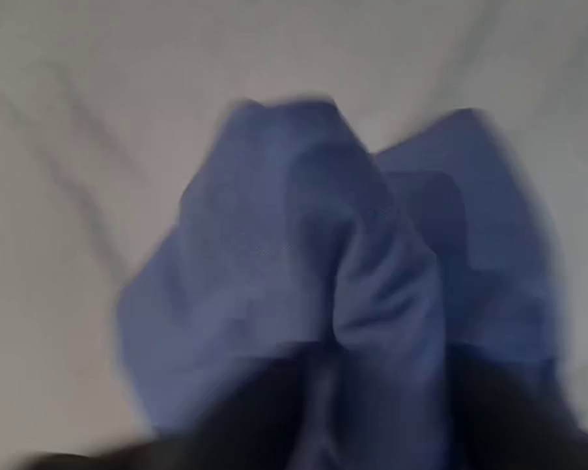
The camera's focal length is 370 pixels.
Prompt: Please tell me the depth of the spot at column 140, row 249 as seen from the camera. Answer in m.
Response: Roughly 0.227 m.

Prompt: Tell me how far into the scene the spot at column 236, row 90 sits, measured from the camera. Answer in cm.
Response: That's 21.2 cm.

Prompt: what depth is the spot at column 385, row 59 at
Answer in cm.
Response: I'd say 17.7 cm.

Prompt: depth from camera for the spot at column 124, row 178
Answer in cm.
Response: Close to 24.1 cm.

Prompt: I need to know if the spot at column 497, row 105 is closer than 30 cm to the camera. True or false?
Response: true

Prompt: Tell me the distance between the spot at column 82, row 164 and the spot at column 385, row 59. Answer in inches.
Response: Estimated: 9.3 in.

